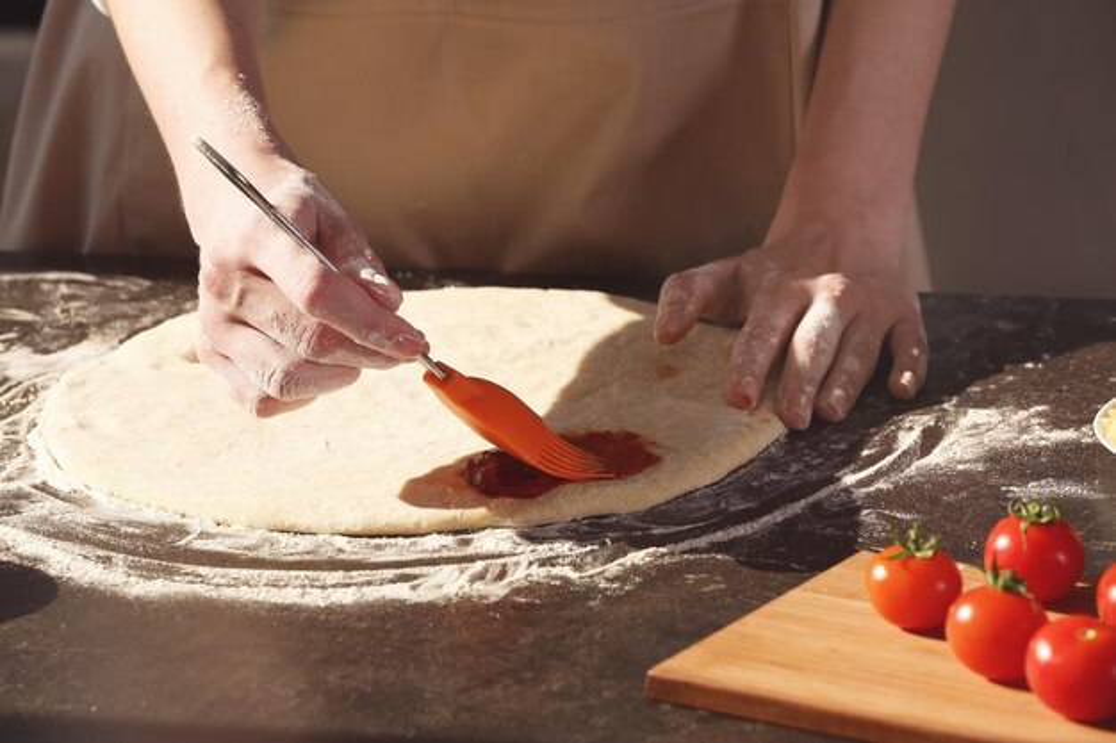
[request] What's the depth to the metal brush handle at (286, 225)?
[reply] From where the picture was taken, the metal brush handle at (286, 225) is about 3.8 feet away.
[request] is the camera less than 4 feet away from pixel (2, 280)
[reply] no
[request] the tomato at (993, 626) or the pizza dough at (403, 423) nearer to camera
[reply] Looking at the tomato at (993, 626) and the pizza dough at (403, 423), what sits nearer the lens is the tomato.
